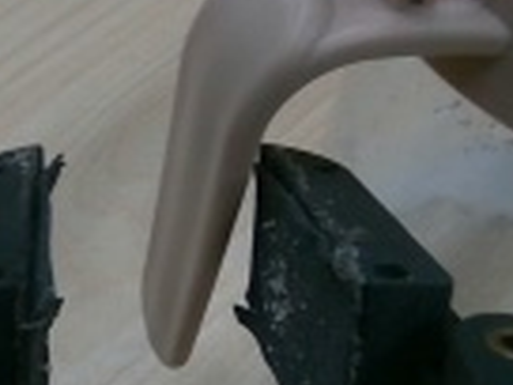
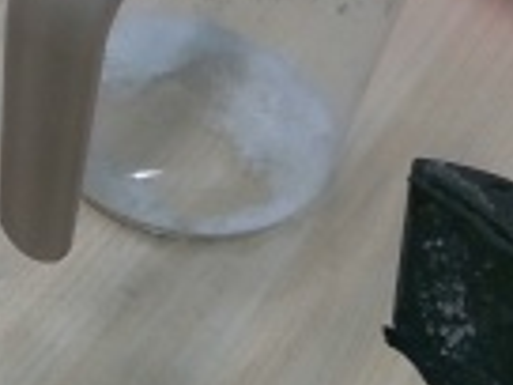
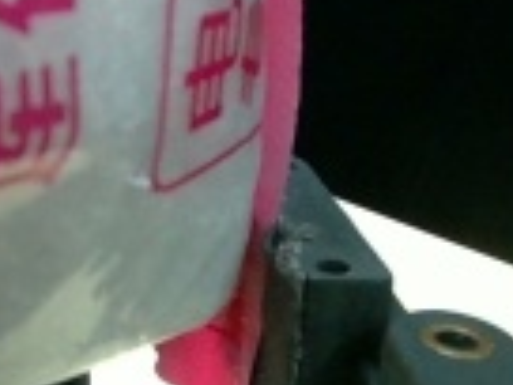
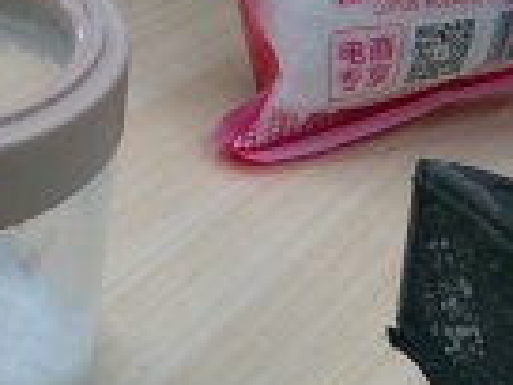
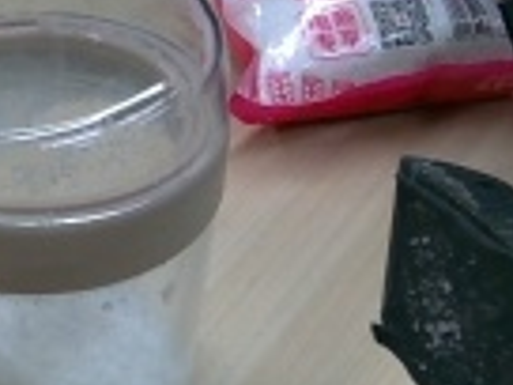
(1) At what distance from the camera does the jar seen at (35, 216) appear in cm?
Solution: Somewhere near 13.7 cm.
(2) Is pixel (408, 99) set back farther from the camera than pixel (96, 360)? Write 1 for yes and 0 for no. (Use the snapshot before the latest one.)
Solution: 1
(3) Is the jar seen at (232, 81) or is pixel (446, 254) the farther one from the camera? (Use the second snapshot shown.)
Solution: Farther: the jar seen at (232, 81)
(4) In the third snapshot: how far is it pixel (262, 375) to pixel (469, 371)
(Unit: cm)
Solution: Approximately 2.2 cm.
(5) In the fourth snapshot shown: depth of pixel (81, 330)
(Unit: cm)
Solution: Its depth is about 16.2 cm.
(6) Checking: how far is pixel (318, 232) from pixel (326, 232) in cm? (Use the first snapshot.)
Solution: Around 0.1 cm.
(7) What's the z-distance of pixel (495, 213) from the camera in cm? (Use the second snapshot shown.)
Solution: Roughly 9.1 cm from the viewpoint.
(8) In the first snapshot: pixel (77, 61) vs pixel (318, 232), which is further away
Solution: Looks like pixel (77, 61).
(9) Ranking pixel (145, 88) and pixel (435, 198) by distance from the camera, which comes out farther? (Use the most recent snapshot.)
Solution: That's pixel (145, 88).
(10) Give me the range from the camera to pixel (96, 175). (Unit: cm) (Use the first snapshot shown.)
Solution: Roughly 18.8 cm from the viewpoint.
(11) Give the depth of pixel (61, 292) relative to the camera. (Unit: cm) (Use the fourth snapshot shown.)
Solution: 14.6 cm or so.
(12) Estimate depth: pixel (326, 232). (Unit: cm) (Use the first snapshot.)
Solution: It's about 8.7 cm away.
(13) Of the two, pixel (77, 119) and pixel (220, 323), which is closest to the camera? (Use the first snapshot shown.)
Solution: pixel (220, 323)
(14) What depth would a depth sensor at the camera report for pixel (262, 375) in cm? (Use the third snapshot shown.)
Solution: 8.7 cm.
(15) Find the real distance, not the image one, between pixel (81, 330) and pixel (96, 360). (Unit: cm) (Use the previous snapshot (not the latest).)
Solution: Just about 4.3 cm.
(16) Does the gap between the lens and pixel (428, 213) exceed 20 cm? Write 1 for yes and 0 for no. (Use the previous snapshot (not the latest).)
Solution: 0
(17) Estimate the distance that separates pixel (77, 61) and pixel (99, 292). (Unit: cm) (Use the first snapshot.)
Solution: 7.3 cm or so.
